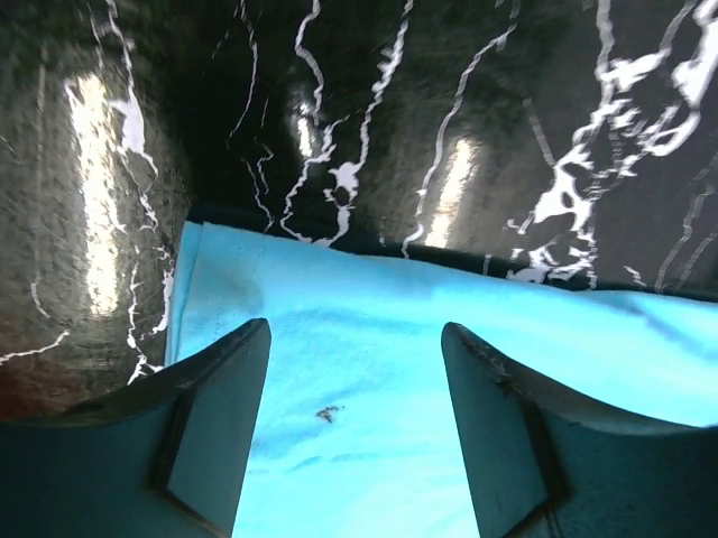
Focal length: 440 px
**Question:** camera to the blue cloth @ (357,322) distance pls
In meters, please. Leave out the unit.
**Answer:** 0.174

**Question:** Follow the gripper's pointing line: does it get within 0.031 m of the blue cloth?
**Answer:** Yes.

